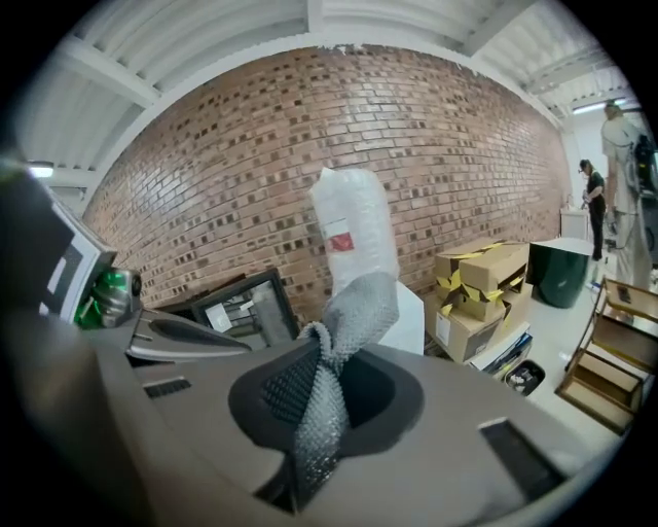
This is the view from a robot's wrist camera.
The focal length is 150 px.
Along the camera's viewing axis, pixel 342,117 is 60 cm out.
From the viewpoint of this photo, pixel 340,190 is 41 cm away.
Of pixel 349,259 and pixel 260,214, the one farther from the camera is pixel 260,214.
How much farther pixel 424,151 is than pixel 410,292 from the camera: 15 cm.
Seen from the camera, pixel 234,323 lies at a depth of 48 cm.
